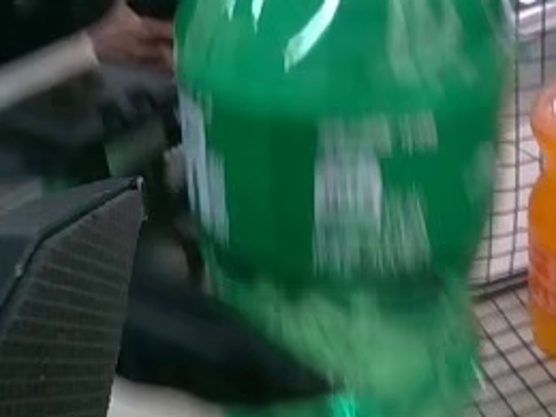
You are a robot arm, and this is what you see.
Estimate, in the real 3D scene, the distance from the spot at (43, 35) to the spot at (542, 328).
25.1 centimeters
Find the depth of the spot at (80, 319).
8.5 centimeters
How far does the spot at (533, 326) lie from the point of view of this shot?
37.2 centimeters
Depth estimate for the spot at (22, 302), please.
7.3 centimeters
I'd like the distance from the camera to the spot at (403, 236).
15.9 centimeters
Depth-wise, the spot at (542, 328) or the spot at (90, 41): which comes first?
the spot at (90, 41)
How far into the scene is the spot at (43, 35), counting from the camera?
19.4 centimeters
